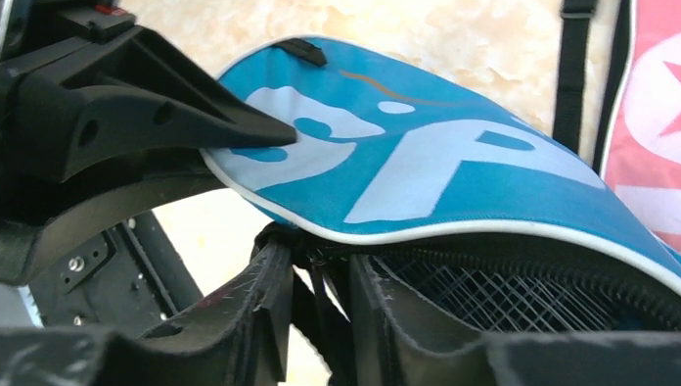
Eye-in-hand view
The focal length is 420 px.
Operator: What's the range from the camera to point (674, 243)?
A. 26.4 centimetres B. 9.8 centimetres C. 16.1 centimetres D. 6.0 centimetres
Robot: A
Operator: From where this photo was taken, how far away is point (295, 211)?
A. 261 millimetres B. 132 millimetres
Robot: B
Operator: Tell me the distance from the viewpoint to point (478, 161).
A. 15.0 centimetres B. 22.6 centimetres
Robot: A
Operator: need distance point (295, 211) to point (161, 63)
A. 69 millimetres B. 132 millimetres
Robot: A
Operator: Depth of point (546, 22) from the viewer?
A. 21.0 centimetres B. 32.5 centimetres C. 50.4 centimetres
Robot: B
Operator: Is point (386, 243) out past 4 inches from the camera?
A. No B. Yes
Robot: B
